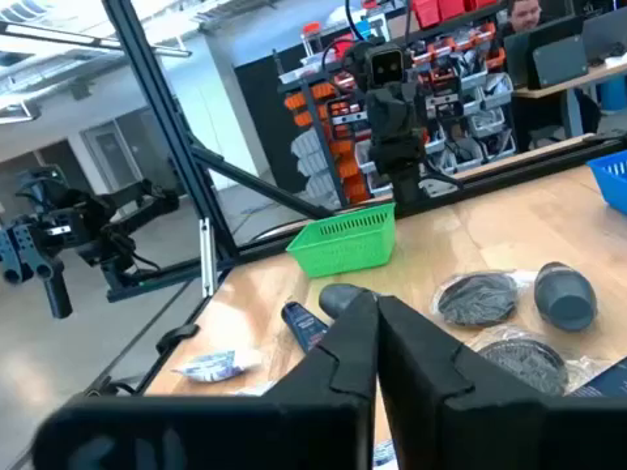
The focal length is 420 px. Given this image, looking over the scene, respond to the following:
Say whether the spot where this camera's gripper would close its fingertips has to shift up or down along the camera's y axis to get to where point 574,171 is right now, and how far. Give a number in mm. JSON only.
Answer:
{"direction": "up", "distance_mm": 123}

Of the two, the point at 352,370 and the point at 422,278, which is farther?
the point at 422,278

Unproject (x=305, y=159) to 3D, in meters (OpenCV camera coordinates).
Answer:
(-0.056, -0.534, 3.039)

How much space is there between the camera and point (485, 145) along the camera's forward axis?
7.788ft

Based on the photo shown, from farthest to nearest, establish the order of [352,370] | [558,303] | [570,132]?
[570,132], [558,303], [352,370]

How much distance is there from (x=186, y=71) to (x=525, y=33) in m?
3.563

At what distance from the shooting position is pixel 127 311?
10.913 feet

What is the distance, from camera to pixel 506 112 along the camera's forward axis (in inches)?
90.88

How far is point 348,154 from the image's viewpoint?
293.0 centimetres

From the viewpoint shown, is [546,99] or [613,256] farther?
[546,99]

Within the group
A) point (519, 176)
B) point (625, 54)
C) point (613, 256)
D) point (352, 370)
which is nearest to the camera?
point (352, 370)

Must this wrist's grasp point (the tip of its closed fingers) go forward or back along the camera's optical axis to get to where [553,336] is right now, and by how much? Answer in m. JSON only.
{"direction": "forward", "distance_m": 0.236}

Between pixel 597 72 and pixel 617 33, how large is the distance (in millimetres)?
304

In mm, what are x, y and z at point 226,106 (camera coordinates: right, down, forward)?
(-940, -1402, 4686)

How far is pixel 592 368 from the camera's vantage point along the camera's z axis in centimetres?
29.8

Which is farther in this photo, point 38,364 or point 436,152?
point 38,364

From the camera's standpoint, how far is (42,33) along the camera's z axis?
383.9 centimetres

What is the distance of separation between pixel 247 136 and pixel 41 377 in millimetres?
3005

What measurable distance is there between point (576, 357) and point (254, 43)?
15.641 ft

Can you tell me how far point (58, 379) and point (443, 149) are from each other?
2.687m

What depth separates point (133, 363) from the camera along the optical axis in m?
2.570

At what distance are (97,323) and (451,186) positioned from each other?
3274 millimetres

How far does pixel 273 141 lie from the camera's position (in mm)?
4422

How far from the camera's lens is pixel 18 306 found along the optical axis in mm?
4374

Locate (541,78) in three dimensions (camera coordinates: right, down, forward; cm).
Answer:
(117.5, -80.4, 213.0)

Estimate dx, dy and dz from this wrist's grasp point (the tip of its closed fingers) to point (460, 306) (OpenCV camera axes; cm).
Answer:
(12.9, 5.0, 30.2)

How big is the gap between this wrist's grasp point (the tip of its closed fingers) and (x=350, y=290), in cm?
37.8
